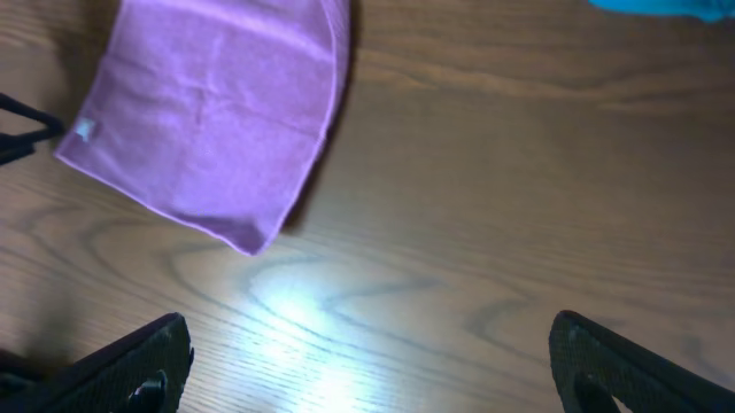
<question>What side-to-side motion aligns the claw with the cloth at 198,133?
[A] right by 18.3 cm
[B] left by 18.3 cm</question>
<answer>[B] left by 18.3 cm</answer>
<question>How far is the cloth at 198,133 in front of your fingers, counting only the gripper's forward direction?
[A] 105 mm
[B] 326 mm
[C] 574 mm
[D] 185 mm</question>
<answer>[B] 326 mm</answer>
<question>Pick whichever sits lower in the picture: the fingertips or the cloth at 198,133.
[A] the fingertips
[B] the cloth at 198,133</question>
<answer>[A] the fingertips</answer>
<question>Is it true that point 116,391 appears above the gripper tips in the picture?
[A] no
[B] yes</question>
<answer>[A] no</answer>
